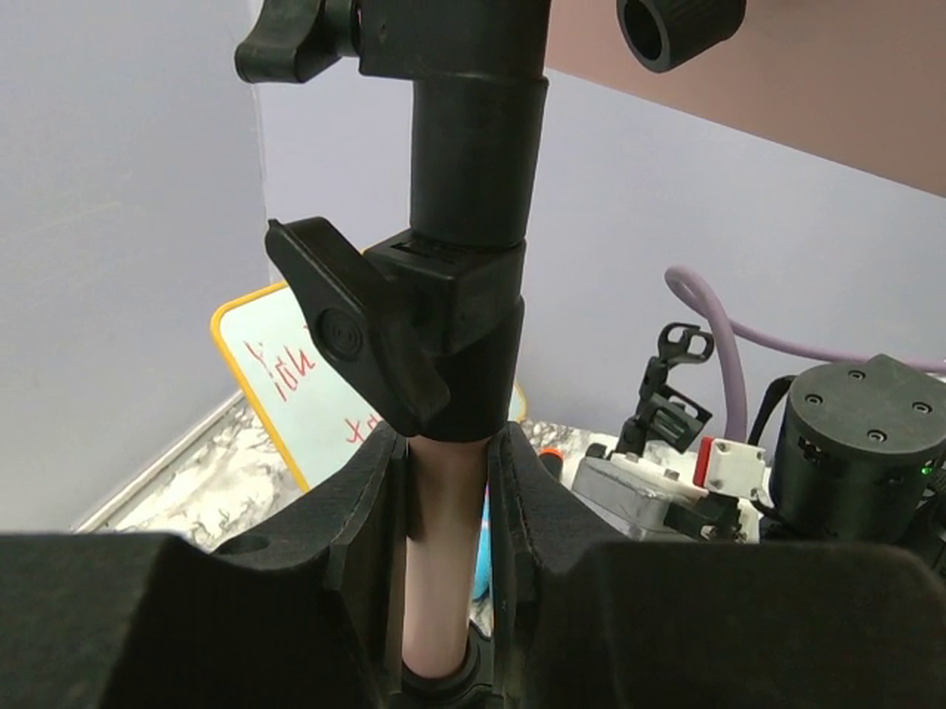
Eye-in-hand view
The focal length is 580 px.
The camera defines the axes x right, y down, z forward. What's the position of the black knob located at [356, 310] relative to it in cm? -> (-1.7, -0.7, 8.2)
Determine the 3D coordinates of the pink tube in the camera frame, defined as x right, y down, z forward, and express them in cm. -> (-0.6, 2.3, 12.2)
